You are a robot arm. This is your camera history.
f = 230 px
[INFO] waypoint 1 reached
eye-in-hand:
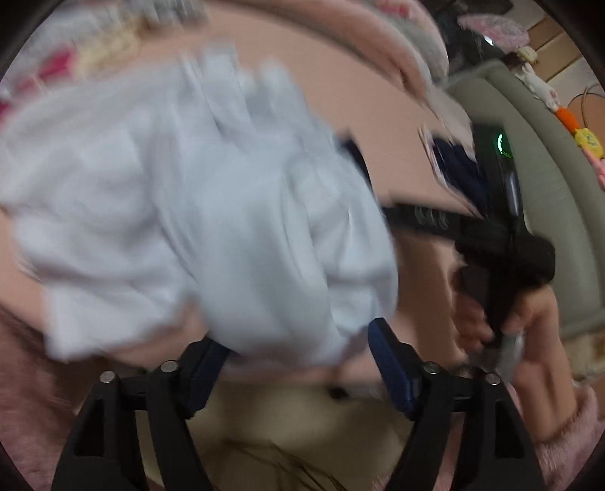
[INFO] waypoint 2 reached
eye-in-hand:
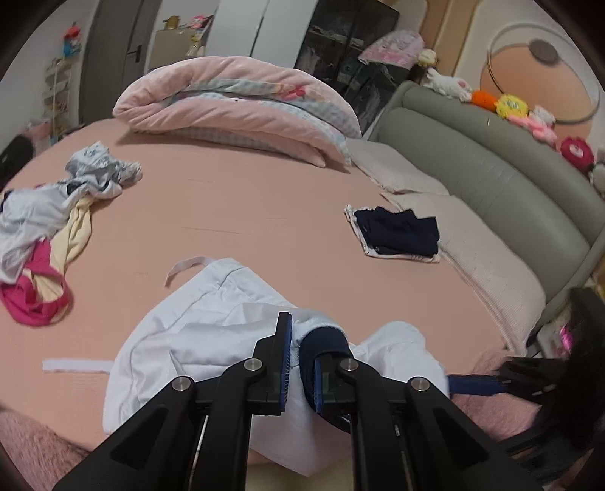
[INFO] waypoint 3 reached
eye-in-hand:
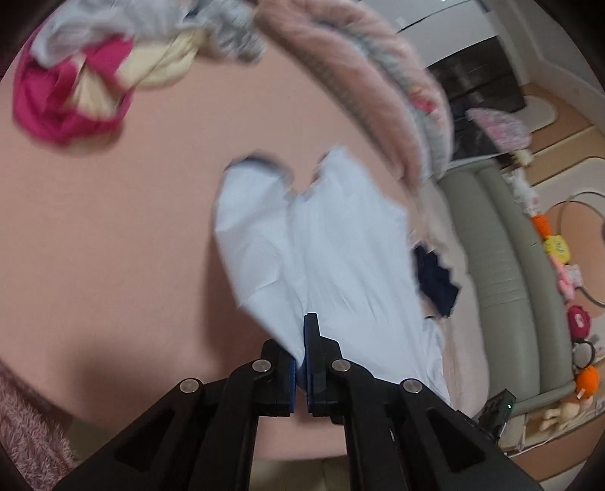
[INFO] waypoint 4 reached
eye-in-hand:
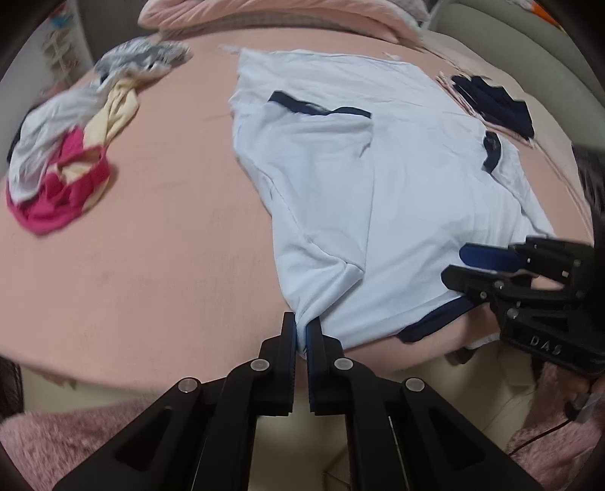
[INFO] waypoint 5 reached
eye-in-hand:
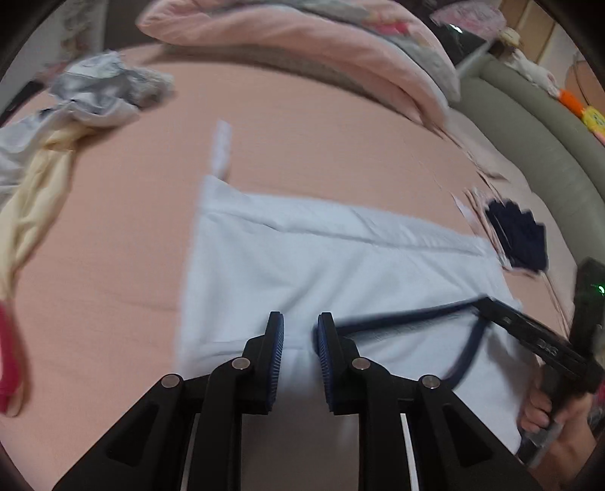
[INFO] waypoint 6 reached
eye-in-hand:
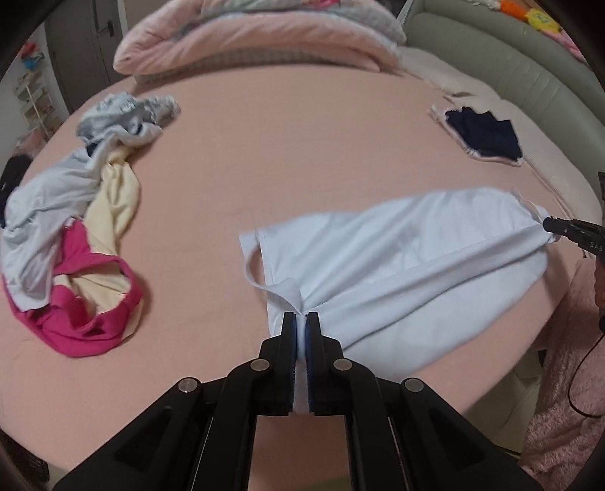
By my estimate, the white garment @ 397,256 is 0.181 m from the camera.
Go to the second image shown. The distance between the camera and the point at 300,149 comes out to 0.770 m.
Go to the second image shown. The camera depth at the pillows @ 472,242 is 0.609 m.
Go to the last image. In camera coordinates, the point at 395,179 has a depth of 0.263 m.
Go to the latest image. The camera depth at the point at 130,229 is 0.210 m.
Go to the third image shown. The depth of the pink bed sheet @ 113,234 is 0.119 m.
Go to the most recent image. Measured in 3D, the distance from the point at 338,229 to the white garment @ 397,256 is 0.055 m.
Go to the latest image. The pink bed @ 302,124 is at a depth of 0.318 m.
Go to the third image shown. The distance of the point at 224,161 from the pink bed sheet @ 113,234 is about 0.133 m.
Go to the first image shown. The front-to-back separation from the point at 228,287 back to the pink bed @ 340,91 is 0.263 m.
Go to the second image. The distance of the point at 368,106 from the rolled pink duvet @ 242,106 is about 1.987 m.
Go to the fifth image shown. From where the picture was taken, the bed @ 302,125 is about 0.285 m away.
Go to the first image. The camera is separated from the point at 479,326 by 0.142 m.
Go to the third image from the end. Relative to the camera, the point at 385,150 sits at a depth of 0.188 m.
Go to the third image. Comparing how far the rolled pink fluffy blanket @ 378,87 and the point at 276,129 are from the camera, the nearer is the point at 276,129.
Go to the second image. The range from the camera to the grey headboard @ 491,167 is 0.731 m.
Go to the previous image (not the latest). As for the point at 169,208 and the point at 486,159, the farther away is the point at 486,159.
